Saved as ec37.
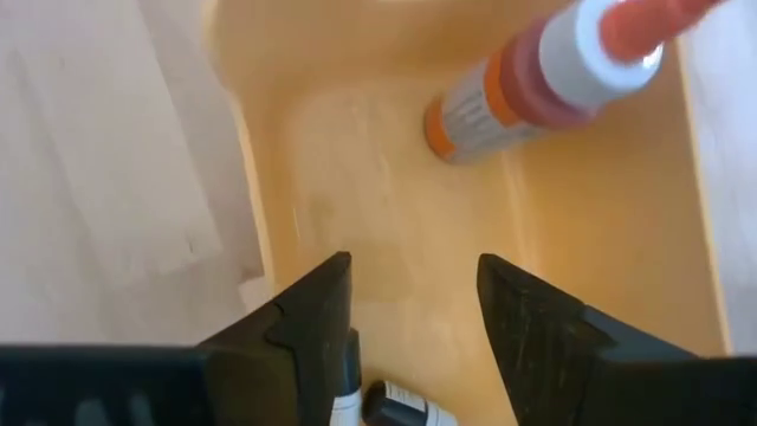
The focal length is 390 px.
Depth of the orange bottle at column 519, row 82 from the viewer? 115 millimetres.
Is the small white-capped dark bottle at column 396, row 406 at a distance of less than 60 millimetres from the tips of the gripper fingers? No.
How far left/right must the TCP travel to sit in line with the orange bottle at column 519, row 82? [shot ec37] Right 32 millimetres.
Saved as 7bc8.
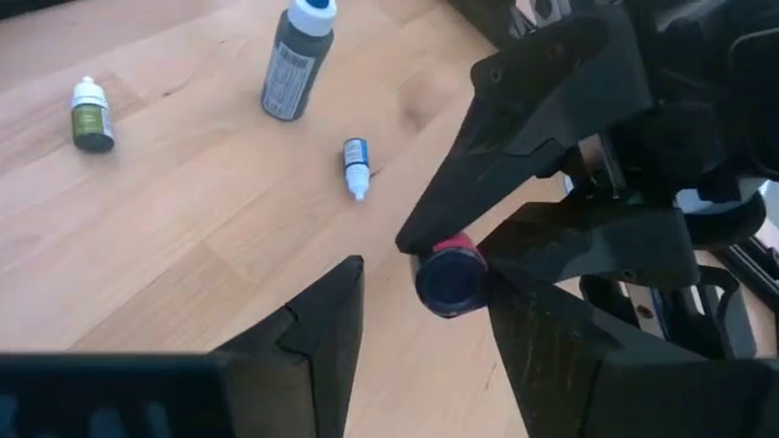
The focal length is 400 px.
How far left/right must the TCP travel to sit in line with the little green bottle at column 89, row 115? Left 185 millimetres.
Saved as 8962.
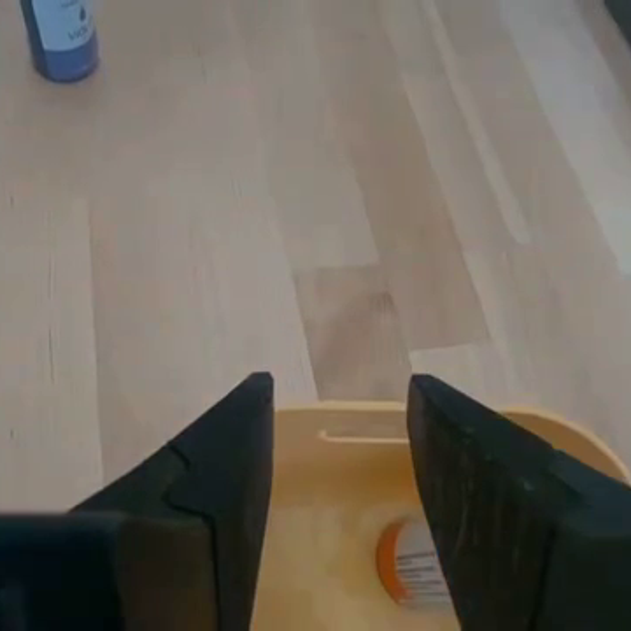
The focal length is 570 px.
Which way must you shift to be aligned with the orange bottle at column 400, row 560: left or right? Right.
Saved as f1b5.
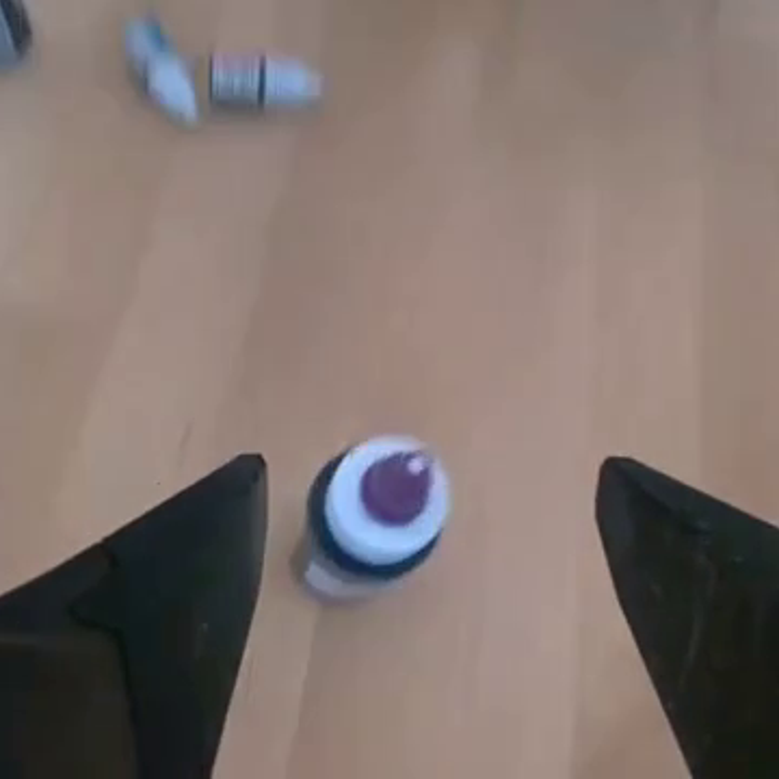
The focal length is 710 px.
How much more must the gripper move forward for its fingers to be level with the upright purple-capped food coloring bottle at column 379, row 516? 46 millimetres.
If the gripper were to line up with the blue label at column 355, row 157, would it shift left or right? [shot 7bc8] Left.
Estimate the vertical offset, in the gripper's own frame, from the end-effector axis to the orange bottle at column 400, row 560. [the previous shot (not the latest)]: Down 107 millimetres.
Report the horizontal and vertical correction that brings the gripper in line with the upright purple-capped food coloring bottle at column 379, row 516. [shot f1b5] Left 8 millimetres, then down 28 millimetres.
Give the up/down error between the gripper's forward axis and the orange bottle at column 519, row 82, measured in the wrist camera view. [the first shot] Up 52 millimetres.
